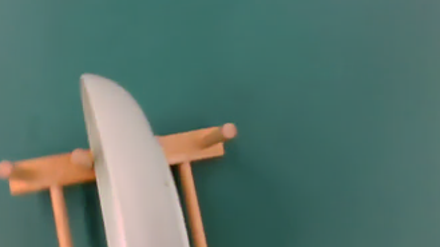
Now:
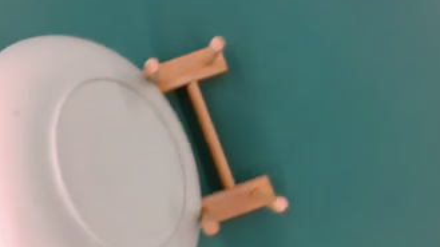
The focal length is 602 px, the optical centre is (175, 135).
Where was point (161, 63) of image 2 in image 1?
[156, 136]
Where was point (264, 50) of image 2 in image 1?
[267, 143]
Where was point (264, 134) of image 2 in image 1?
[249, 231]
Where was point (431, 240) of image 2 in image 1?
out of view
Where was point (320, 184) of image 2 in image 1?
out of view
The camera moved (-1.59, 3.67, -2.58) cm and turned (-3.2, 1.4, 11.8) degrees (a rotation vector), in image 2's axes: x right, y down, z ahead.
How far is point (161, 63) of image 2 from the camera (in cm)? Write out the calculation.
Same point in image 1: (156, 136)
Lens distortion: small
Corrected for the turn = (156, 136) rotated by (3.2, -1.4, -11.8) degrees = (138, 108)
Parallax in y = 108 - 63 = 45 px
Pixels from centre = 108 - 135 = -27 px
Depth = (focal length × move down - pixels from centre × move ahead) / parallax = (602 × 3.67 - (-27) × (-2.58)) / 45 = (2209.34 - 69.66) / 45 = 2139.68 / 45 = 47.5 cm
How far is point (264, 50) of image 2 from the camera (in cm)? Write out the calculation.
Same point in image 1: (267, 143)
Lens distortion: small
Corrected for the turn = (267, 143) rotated by (3.2, -1.4, -11.8) degrees = (248, 92)
Parallax in y = 92 - 50 = 42 px
Pixels from centre = 92 - 135 = -43 px
Depth = (focal length × move down - pixels from centre × move ahead) / parallax = (602 × 3.67 - (-43) × (-2.58)) / 42 = (2209.34 - 110.94) / 42 = 2098.4 / 42 = 50.0 cm
